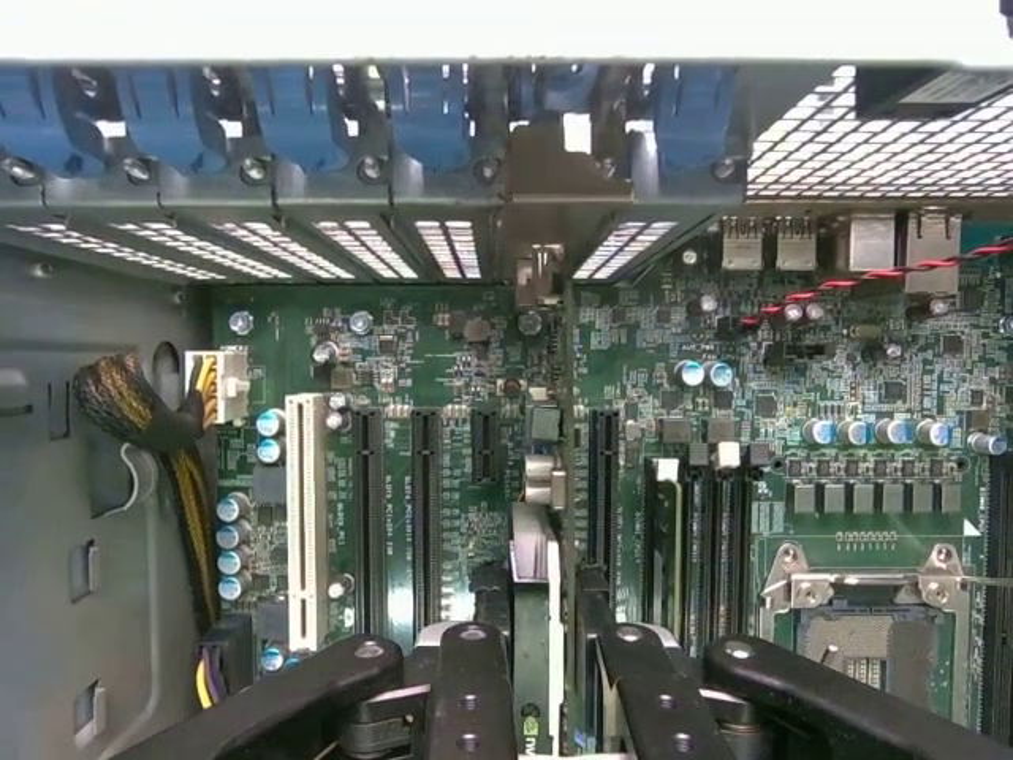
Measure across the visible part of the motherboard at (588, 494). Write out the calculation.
Actual size ≈ 27.2 cm
Endpoints: (219, 516), (992, 470)
Apparent size = √((992 - 219)² + (516 - 470)²) = 774 px
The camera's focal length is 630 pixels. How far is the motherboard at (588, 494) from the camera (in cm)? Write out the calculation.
Depth = focal length × actual size / apparent size = 630 × 27.2 / 774 = 22.1 cm
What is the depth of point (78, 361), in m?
0.158
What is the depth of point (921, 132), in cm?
12.0
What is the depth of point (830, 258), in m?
0.201
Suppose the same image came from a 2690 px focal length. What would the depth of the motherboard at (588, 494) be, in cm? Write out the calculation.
Depth = focal length × actual size / apparent size = 2690 × 27.2 / 774 = 94.5 cm
